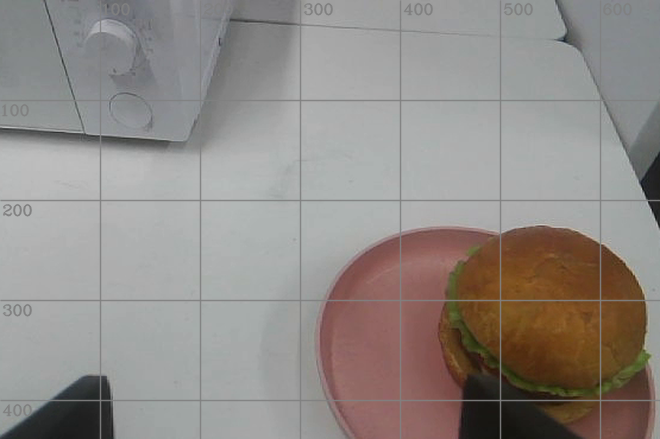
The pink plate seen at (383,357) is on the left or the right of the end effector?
Right, that's it.

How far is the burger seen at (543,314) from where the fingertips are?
Close to 228 mm.

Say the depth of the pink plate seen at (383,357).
Depth: 390 mm.

